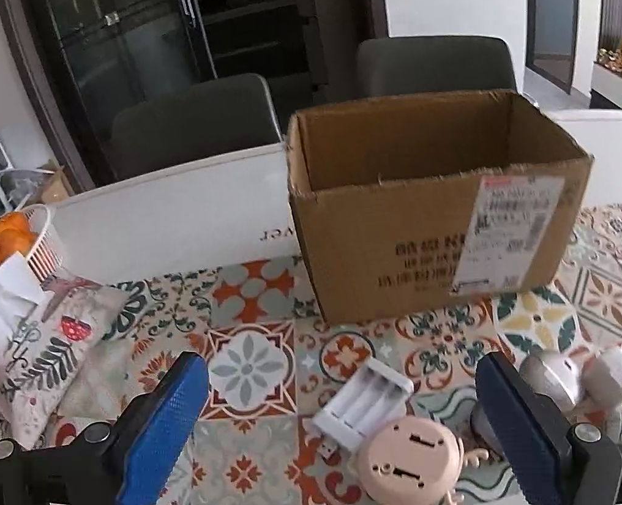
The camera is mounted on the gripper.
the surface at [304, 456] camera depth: 26.6 cm.
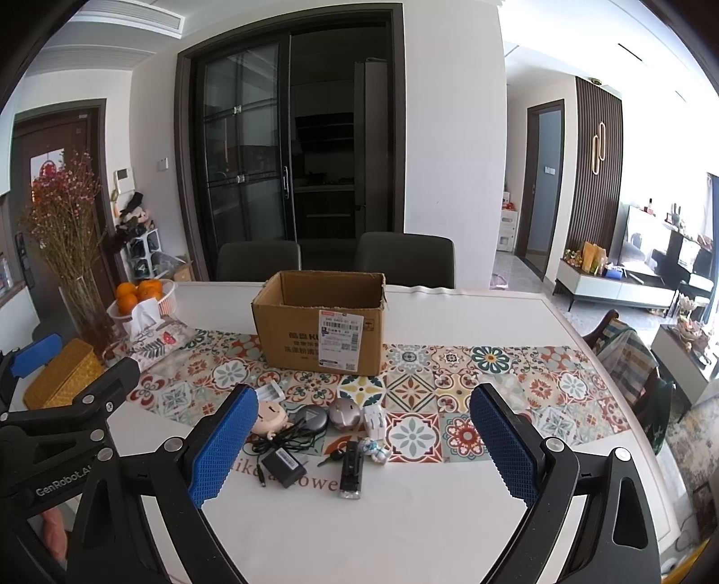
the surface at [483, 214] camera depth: 150.1 cm.
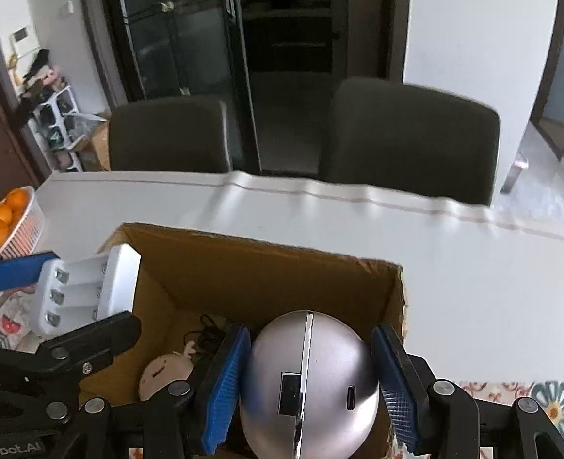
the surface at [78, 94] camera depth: 143.6 cm.
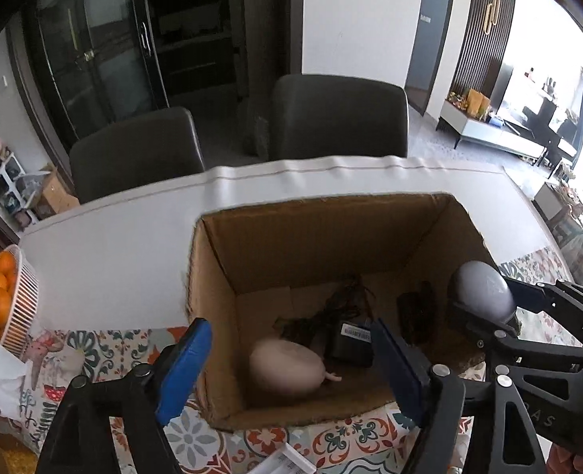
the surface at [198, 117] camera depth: 211.2 cm.
